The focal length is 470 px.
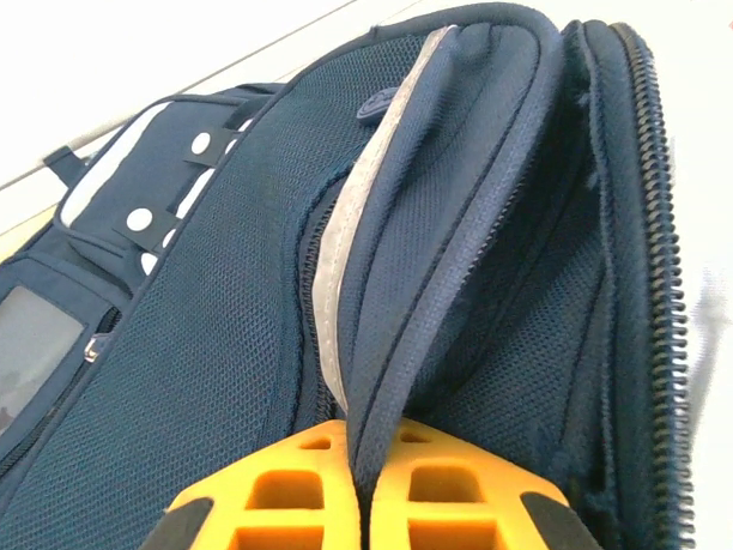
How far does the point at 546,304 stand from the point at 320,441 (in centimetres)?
4.8

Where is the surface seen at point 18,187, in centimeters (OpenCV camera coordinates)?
(-30.0, -7.6, 39.2)

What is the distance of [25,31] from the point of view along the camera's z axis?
353mm

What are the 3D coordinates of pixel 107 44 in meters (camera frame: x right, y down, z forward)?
(-0.229, -0.203, 0.400)

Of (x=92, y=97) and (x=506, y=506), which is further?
(x=92, y=97)

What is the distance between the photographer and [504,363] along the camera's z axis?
0.287 feet

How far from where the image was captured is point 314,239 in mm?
115

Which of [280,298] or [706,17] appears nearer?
[280,298]

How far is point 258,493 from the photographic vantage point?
0.069 m

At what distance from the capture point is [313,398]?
0.106 meters

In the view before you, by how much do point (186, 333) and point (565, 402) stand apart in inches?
3.87

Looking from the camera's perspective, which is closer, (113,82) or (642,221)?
(642,221)

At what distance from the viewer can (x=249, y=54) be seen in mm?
500

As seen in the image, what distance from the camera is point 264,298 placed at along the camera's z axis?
121mm

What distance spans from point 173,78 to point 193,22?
61mm

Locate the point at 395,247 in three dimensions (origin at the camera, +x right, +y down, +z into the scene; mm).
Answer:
(5, -5, 84)

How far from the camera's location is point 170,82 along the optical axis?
1.541 feet

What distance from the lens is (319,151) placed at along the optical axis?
12.5 cm

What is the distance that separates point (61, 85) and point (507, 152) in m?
0.466

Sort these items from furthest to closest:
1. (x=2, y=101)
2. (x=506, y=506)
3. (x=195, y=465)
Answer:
(x=2, y=101), (x=195, y=465), (x=506, y=506)

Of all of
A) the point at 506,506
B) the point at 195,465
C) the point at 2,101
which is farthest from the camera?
the point at 2,101

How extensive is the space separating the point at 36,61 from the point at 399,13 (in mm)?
337

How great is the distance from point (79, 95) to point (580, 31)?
1.544ft
